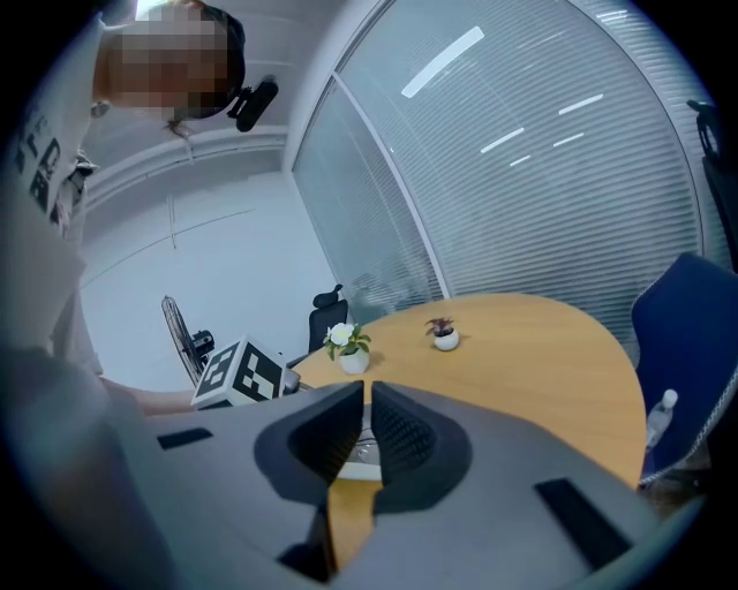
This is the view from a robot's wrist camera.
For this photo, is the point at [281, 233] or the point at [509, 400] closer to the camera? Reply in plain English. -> The point at [509, 400] is nearer the lens.
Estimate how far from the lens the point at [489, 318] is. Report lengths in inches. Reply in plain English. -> 18.0 inches, roughly.
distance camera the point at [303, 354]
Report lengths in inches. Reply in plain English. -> The point at [303, 354] sits about 61.0 inches away.
